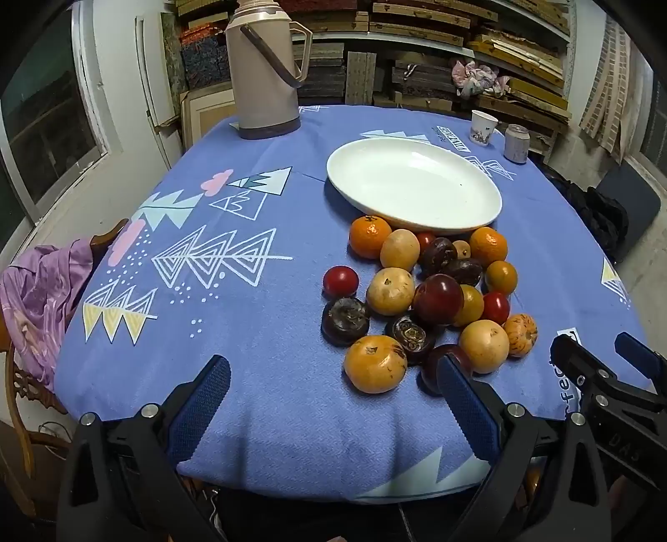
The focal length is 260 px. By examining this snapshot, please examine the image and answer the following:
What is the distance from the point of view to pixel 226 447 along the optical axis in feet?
0.501

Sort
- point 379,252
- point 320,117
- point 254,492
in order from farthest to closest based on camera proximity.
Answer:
1. point 320,117
2. point 379,252
3. point 254,492

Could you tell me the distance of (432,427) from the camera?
16.0 centimetres

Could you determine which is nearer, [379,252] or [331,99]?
[379,252]

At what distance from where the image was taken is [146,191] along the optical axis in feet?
3.647

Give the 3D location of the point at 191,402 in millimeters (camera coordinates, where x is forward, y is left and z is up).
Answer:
(73, 50, -41)

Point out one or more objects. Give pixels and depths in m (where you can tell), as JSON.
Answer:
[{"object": "purple cloth", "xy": [37, 304]}, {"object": "can", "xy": [517, 144], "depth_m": 0.423}, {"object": "empty white oval plate", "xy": [412, 183], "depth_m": 0.354}, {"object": "paper cup", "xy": [483, 127], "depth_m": 0.470}, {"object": "tall beige thermos", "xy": [264, 71], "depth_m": 0.384}]

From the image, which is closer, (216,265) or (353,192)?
(216,265)

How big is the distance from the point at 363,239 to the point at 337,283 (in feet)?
0.186

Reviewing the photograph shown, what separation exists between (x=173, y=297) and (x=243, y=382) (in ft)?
0.434

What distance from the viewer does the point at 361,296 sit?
0.787 feet

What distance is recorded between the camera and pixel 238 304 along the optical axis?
234 mm

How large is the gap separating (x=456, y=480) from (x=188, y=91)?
6.235ft

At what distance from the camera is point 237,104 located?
0.459 meters

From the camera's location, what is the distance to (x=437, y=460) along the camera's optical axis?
0.474ft

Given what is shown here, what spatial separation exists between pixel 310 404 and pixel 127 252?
1.080 ft

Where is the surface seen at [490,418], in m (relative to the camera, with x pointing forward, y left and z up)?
(0.062, -0.049, -0.042)

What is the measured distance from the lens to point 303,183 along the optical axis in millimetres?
366
